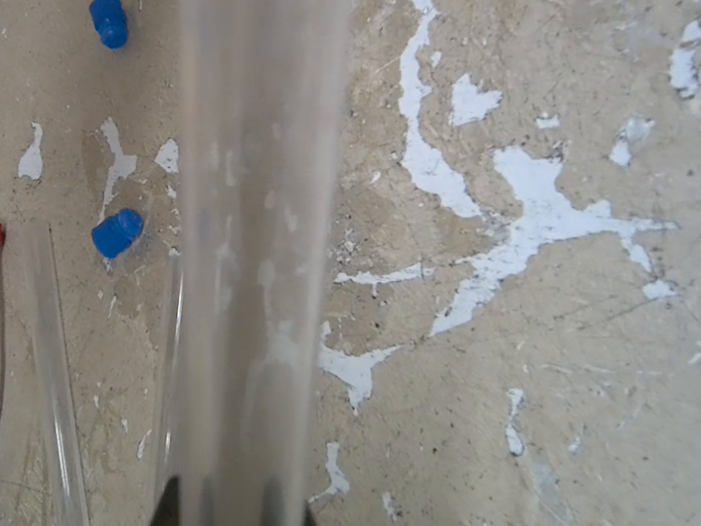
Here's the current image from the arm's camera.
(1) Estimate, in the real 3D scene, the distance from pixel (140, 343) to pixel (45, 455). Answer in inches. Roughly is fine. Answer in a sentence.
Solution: Measured point to point, pixel (140, 343) and pixel (45, 455) are 3 inches apart.
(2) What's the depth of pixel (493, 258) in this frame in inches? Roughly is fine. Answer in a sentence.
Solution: In camera coordinates, pixel (493, 258) has a depth of 7 inches.
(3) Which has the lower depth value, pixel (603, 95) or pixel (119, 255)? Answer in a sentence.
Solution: In the comparison between pixel (603, 95) and pixel (119, 255), the closer to the camera is pixel (603, 95).
